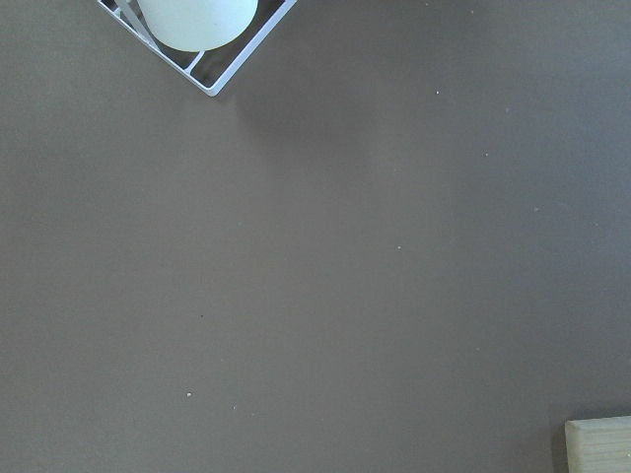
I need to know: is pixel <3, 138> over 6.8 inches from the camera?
Yes
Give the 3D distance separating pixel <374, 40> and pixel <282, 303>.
Roughly 9.1 inches
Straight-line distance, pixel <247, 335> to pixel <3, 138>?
Roughly 10.2 inches
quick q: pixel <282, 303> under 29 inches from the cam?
Yes
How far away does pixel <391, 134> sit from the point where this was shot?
Roughly 14.9 inches
